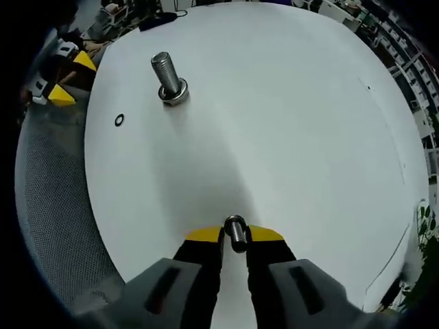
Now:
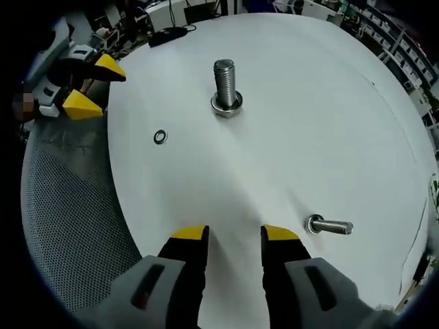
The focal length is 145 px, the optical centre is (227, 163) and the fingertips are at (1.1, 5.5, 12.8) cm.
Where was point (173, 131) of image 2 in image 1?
[131, 116]
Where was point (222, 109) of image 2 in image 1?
[166, 98]
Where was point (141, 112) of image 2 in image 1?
[113, 96]
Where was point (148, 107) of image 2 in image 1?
[119, 91]
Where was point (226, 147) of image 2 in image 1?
[163, 134]
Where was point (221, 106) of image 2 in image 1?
[167, 95]
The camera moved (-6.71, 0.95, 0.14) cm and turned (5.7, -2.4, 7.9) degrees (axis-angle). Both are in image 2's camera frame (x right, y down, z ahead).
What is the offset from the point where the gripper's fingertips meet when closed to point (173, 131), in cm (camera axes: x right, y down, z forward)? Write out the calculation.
In image 1: (131, 116)
Lens distortion: too large to triangulate
Depth by eye ≈ 16.8 cm
Right of the camera ≈ -6.6 cm
Down from the camera ≈ -4.0 cm
Offset = (right, down, depth) − fingertips = (-6.6, -4.0, 16.8) − (1.1, 5.5, 12.8) = (-7.7, -9.5, 4.0) cm
Would closing now pinch that exact spot? no
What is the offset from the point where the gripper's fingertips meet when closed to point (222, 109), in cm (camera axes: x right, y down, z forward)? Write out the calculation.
In image 1: (166, 98)
Lens distortion: too large to triangulate
Depth by eye ≈ 15.3 cm
Right of the camera ≈ -0.5 cm
Down from the camera ≈ -6.1 cm
Offset = (right, down, depth) − fingertips = (-0.5, -6.1, 15.3) − (1.1, 5.5, 12.8) = (-1.6, -11.6, 2.5) cm
Would closing now pinch that exact spot? no
